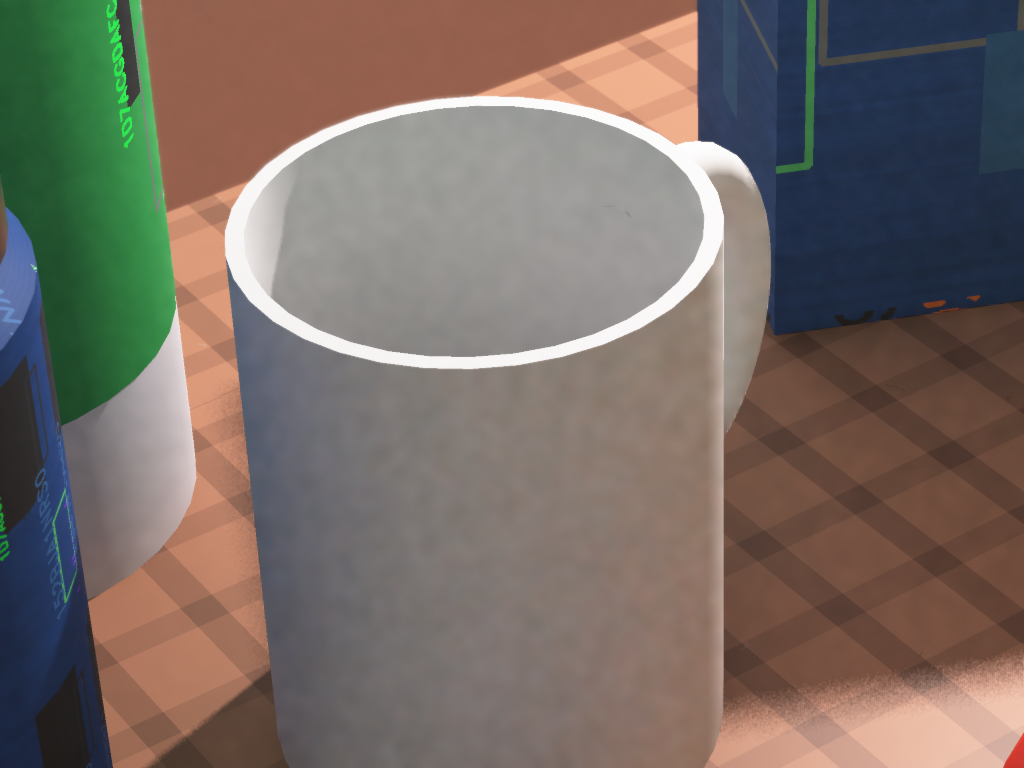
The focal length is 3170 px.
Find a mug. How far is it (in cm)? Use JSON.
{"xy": [495, 480], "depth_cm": 47.9}
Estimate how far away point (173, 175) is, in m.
2.38
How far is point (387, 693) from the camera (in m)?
0.51
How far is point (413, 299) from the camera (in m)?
0.55
